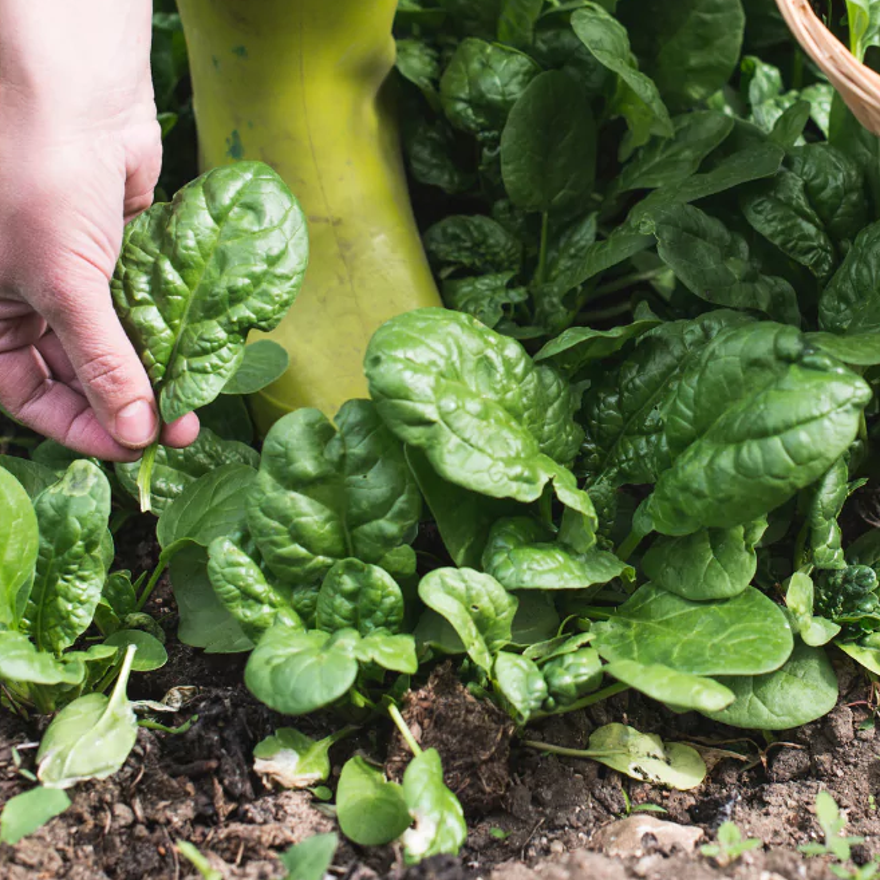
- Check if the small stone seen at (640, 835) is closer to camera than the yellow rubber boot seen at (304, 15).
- yes
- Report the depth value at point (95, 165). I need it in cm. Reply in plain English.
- The distance between the lens and point (95, 165) is 78.5 cm.
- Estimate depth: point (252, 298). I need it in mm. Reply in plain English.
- Point (252, 298) sits 849 mm from the camera.
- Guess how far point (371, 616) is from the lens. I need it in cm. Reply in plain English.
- In this image, the depth of point (371, 616) is roughly 81.5 cm.
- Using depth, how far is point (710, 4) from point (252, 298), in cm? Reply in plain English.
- The straight-line distance between point (710, 4) and point (252, 298) is 28.4 cm.
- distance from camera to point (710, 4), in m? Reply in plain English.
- In camera coordinates, point (710, 4) has a depth of 1.006 m.
